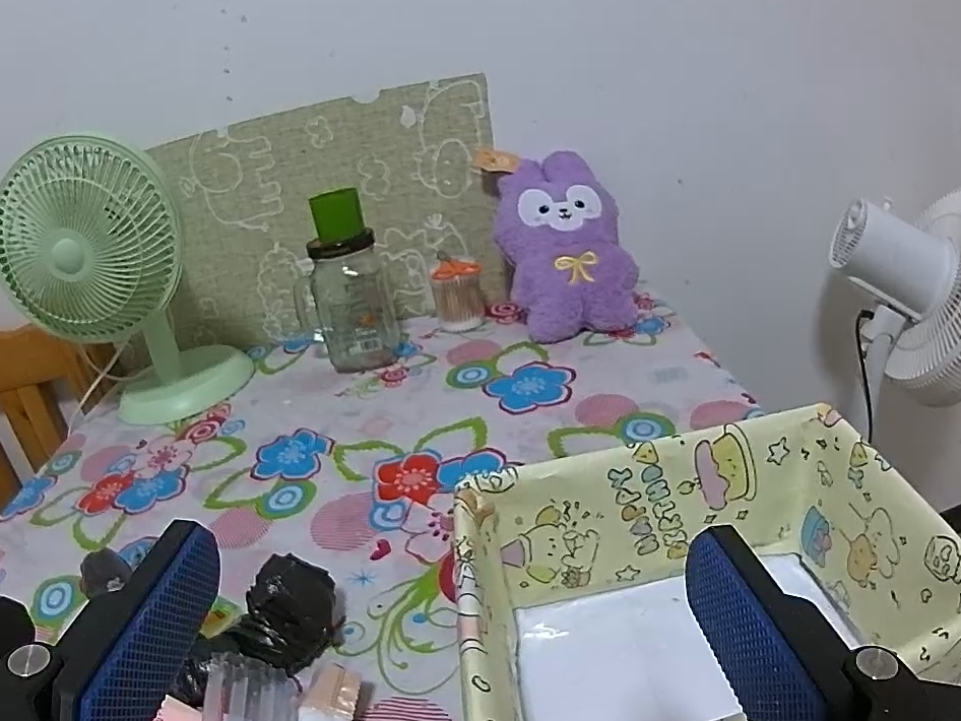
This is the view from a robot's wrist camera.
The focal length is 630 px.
1. Reading across the image the way English is read, which one comes earlier, the purple plush rabbit or the white fan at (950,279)? Return JSON.
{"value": "the purple plush rabbit"}
2. Sliding the purple plush rabbit away from the white fan? Push it right or left, as the camera sees it? Return JSON.
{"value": "left"}
